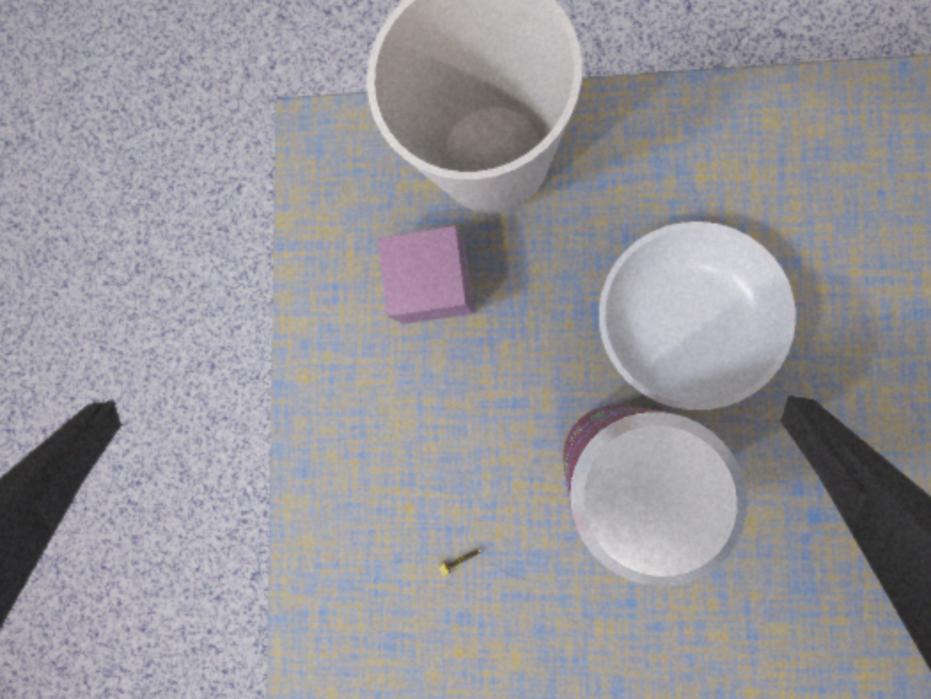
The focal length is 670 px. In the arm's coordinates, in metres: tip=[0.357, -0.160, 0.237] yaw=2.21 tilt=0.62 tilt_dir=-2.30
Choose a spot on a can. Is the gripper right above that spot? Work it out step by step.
Can: pixel (653, 494)
Spot straight below the gripper: (520, 397)
Offset right in the image ~ 0.046 m
Offset up in the image ~ -0.028 m
Image right, in the arm's axes = (cos(yaw), sin(yaw)) = (cos(2.21), sin(2.21)) = (-0.597, 0.803)
Image up, in the arm's axes = (-sin(yaw), cos(yaw)) = (-0.803, -0.597)
Move = offset right * image right + offset up * image up = 0.046 * (-0.597, 0.803) + (-0.028) * (-0.803, -0.597) = (-0.005, 0.054) m
Goal = tip + move = (0.357, -0.160) + (-0.005, 0.054) = (0.352, -0.106) m
Distance to move = sqrt((-0.005)**2 + 0.054**2) = 0.054 m
Lined up (within 0.02 m)? 0.054 >= 0.02, so no
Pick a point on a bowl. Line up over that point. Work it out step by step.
Bowl: pixel (697, 316)
Spot straight below the gripper: (520, 397)
Offset right in the image ~ 0.088 m
Offset up in the image ~ 0.039 m
Image right, in the arm's axes = (cos(yaw), sin(yaw)) = (cos(2.21), sin(2.21)) = (-0.597, 0.803)
Image up, in the arm's axes = (-sin(yaw), cos(yaw)) = (-0.803, -0.597)
Move = offset right * image right + offset up * image up = 0.088 * (-0.597, 0.803) + 0.039 * (-0.803, -0.597) = (-0.084, 0.047) m
Goal = tip + move = (0.357, -0.160) + (-0.084, 0.047) = (0.273, -0.113) m
Distance to move = sqrt((-0.084)**2 + 0.047**2) = 0.096 m
Lined up before moving (within 0.02 m)? 0.096 >= 0.02, so no
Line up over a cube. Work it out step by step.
Cube: pixel (426, 275)
Spot straight below the gripper: (520, 397)
Offset right in the image ~ -0.041 m
Offset up in the image ~ 0.058 m
Image right, in the arm's axes = (cos(yaw), sin(yaw)) = (cos(2.21), sin(2.21)) = (-0.597, 0.803)
Image up, in the arm's axes = (-sin(yaw), cos(yaw)) = (-0.803, -0.597)
Move = offset right * image right + offset up * image up = -0.041 * (-0.597, 0.803) + 0.058 * (-0.803, -0.597) = (-0.022, -0.068) m
Goal = tip + move = (0.357, -0.160) + (-0.022, -0.068) = (0.335, -0.228) m
Distance to move = sqrt((-0.022)**2 + (-0.068)**2) = 0.071 m
Lined up before moving (within 0.02 m)? 0.071 >= 0.02, so no
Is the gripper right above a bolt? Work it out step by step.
Bolt: pixel (458, 561)
Spot straight below the gripper: (520, 397)
Offset right in the image ~ -0.032 m
Offset up in the image ~ -0.082 m
Image right, in the arm's axes = (cos(yaw), sin(yaw)) = (cos(2.21), sin(2.21)) = (-0.597, 0.803)
Image up, in the arm's axes = (-sin(yaw), cos(yaw)) = (-0.803, -0.597)
Move = offset right * image right + offset up * image up = -0.032 * (-0.597, 0.803) + (-0.082) * (-0.803, -0.597) = (0.085, 0.023) m
Goal = tip + move = (0.357, -0.160) + (0.085, 0.023) = (0.442, -0.137) m
Distance to move = sqrt(0.085**2 + 0.023**2) = 0.088 m
Lined up (within 0.02 m)? 0.088 >= 0.02, so no
